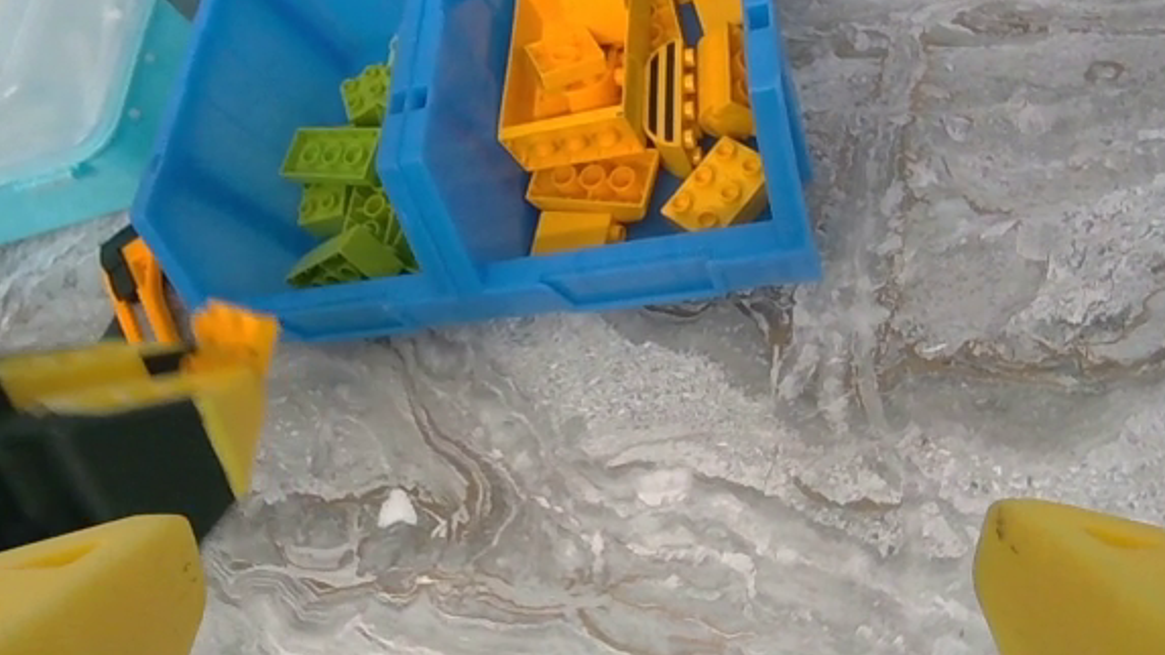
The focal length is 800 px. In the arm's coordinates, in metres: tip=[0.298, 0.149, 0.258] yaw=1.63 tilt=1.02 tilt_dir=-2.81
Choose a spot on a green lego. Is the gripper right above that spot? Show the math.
Green lego: pixel (322, 153)
Going straight down, the gripper lands at: (854, 643)
Gap right in the image ≈ -0.241 m
Gap up in the image ≈ 0.256 m
Image right, in the arm's axes = (cos(yaw), sin(yaw)) = (cos(1.63), sin(1.63)) = (-0.059, 0.998)
Image up, in the arm's axes = (-sin(yaw), cos(yaw)) = (-0.998, -0.059)
Move = gap right · image right + gap up · image up = -0.241 · (-0.059, 0.998) + 0.256 · (-0.998, -0.059) = (-0.241, -0.256) m
New position = tip + move = (0.298, 0.149) + (-0.241, -0.256) = (0.057, -0.107) m
Length of the move = √((-0.241)² + (-0.256)²) = 0.352 m
Lined up (within 0.02 m)? 0.352 ≥ 0.02, so no
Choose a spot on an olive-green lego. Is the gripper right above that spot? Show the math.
Olive-green lego: pixel (348, 255)
Going straight down, the gripper lands at: (854, 643)
Gap right in the image ≈ -0.199 m
Gap up in the image ≈ 0.174 m
Image right, in the arm's axes = (cos(yaw), sin(yaw)) = (cos(1.63), sin(1.63)) = (-0.059, 0.998)
Image up, in the arm's axes = (-sin(yaw), cos(yaw)) = (-0.998, -0.059)
Move = gap right · image right + gap up · image up = -0.199 · (-0.059, 0.998) + 0.174 · (-0.998, -0.059) = (-0.162, -0.209) m
New position = tip + move = (0.298, 0.149) + (-0.162, -0.209) = (0.136, -0.060) m
Length of the move = √((-0.162)² + (-0.209)²) = 0.264 m
Lined up (within 0.02 m)? 0.264 ≥ 0.02, so no
